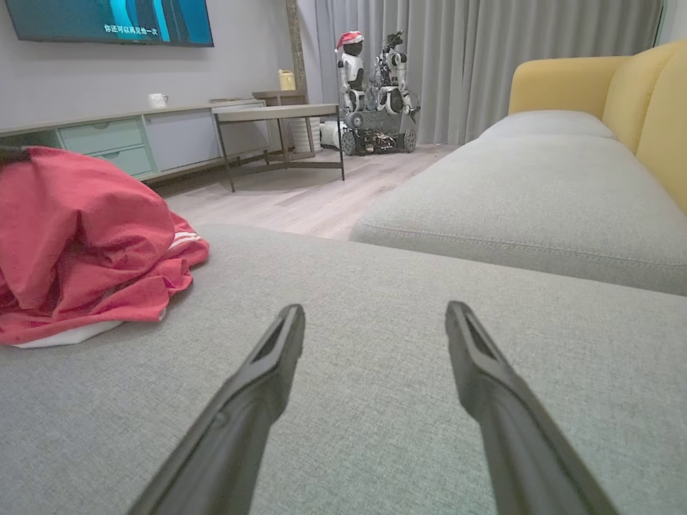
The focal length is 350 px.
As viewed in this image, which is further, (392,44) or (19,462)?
(392,44)

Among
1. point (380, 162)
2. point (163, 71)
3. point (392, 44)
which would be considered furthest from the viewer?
point (392, 44)

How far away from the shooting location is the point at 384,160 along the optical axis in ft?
9.684

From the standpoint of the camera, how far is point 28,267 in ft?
0.900

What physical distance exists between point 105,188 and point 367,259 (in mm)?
251

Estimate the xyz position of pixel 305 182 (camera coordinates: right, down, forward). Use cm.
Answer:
(-24.7, -50.1, 243.3)

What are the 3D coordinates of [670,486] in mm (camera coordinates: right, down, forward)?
(139, 97, 127)

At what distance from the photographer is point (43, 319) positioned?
292 mm

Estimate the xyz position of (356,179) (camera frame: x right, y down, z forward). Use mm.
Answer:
(88, -523, 2419)

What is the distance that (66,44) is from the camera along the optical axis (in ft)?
6.557

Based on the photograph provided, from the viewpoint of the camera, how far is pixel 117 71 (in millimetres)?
2241

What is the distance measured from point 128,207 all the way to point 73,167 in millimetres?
58

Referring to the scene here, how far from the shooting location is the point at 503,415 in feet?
0.211

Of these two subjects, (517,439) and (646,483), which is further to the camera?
(646,483)

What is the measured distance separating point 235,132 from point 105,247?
101.51 inches

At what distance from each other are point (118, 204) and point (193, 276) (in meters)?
0.091

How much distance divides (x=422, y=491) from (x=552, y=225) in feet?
1.535

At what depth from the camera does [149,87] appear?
242.5 centimetres

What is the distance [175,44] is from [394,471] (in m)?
2.956

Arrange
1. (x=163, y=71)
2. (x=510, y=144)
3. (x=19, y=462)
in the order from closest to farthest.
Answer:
(x=19, y=462) → (x=510, y=144) → (x=163, y=71)

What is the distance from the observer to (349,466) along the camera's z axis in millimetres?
158

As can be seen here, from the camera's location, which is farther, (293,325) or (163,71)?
(163,71)

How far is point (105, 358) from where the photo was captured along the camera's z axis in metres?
0.258
